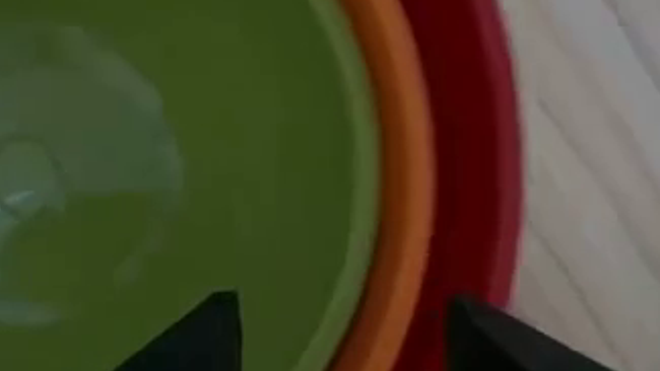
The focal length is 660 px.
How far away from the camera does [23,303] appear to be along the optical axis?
21.1 cm

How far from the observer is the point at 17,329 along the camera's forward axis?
0.208 metres

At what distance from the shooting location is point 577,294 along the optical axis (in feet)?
0.998

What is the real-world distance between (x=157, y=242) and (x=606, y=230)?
20.5cm

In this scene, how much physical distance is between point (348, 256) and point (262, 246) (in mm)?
30

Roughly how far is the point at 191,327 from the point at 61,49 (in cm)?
15.9

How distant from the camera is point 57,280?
0.707 feet

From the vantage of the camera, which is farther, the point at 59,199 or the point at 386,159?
the point at 59,199

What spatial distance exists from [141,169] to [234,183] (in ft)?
0.120

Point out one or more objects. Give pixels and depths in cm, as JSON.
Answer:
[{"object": "orange bowl", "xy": [403, 217], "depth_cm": 17.7}]

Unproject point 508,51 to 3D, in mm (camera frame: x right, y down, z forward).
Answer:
(45, -34, 173)

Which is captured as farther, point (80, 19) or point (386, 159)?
point (80, 19)

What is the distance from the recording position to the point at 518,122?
0.173m

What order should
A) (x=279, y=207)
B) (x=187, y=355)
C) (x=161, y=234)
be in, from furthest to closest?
1. (x=161, y=234)
2. (x=279, y=207)
3. (x=187, y=355)

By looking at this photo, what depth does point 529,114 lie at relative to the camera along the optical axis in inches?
11.84

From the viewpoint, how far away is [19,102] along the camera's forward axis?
0.212m

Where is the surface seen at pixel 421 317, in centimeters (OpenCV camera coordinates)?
(2.4, 3.5, 17.4)

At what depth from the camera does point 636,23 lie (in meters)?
0.319
